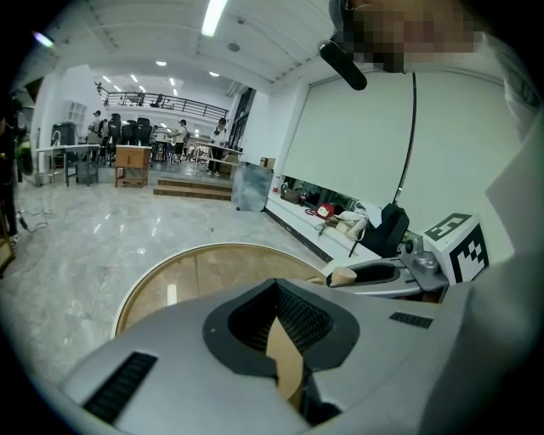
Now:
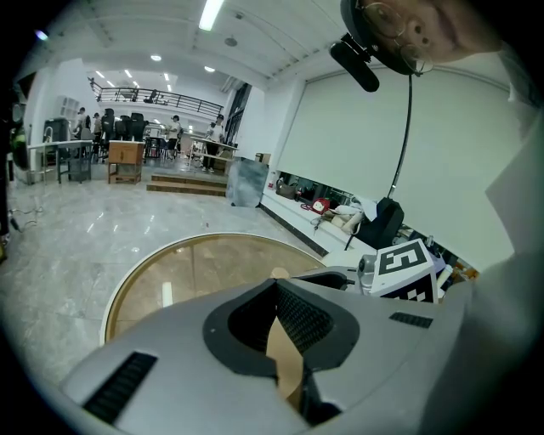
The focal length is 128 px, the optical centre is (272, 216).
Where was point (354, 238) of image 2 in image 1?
[358, 244]
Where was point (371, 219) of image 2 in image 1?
[375, 226]
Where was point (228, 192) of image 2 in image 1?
[233, 196]
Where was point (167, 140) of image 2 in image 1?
[173, 144]
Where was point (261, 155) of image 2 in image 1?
[266, 160]
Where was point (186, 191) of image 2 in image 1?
[192, 195]
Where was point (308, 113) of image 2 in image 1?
[313, 117]
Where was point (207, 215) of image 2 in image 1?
[213, 219]
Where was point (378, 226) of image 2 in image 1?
[383, 233]
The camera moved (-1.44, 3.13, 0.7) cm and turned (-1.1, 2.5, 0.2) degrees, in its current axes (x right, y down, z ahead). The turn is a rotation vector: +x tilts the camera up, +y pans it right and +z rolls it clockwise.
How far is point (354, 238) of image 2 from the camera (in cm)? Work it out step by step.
Match in image 1: (358, 244)
Lens distortion: too large to triangulate
Depth ≈ 103.6 cm
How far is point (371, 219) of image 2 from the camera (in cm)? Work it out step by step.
Match in image 1: (375, 226)
Lens distortion: too large to triangulate
Depth ≈ 89.6 cm
